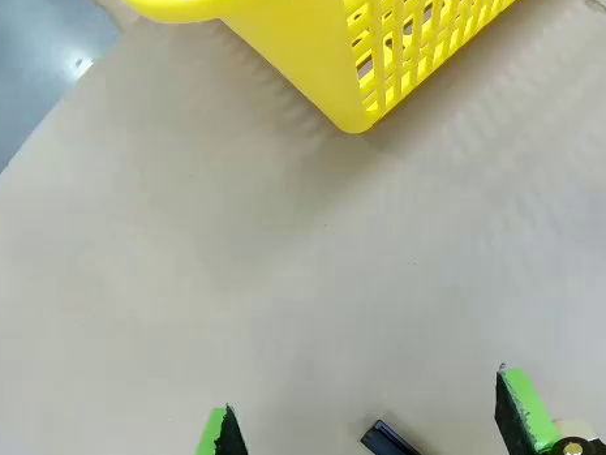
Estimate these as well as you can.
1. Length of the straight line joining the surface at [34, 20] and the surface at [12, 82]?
approximately 12.2 in
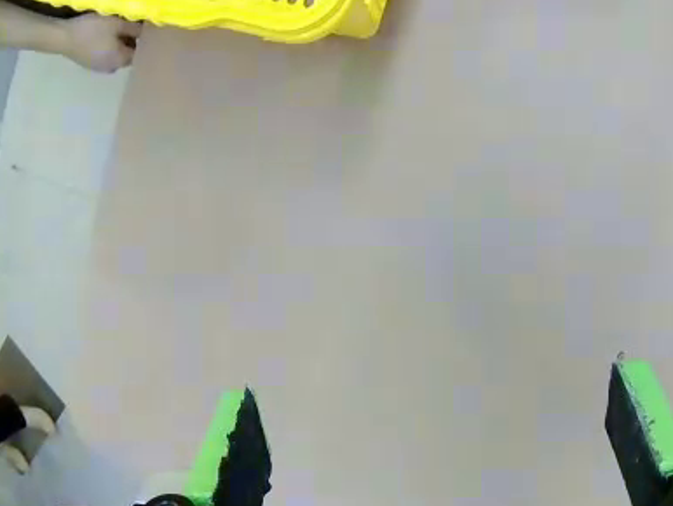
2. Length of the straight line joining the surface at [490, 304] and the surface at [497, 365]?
approximately 1.8 in
